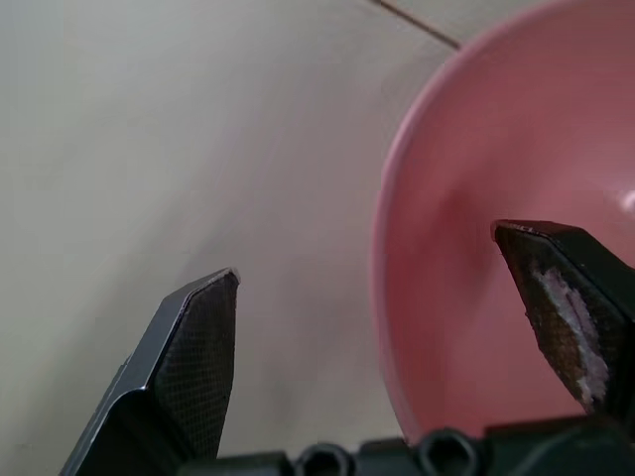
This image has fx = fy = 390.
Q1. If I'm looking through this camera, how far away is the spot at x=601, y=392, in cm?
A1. 6.6 cm

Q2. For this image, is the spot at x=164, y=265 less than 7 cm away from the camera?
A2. no

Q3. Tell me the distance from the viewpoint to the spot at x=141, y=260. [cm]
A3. 12.6 cm

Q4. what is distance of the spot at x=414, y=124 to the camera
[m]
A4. 0.085 m

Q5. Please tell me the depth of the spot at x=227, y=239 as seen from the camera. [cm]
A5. 12.9 cm

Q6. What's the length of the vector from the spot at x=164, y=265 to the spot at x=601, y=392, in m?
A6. 0.116 m

